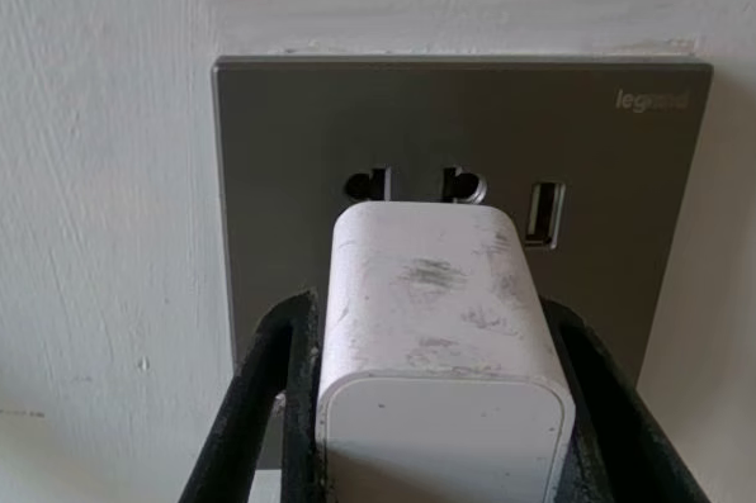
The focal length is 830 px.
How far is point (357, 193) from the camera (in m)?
0.155
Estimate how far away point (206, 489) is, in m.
0.089
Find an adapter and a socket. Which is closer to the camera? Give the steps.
Adapter: at (439, 395), depth ≈ 9.3 cm
Socket: at (615, 143), depth ≈ 15.3 cm
Depths: 9.3 < 15.3
Closer to the camera: adapter
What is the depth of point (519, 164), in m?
0.154
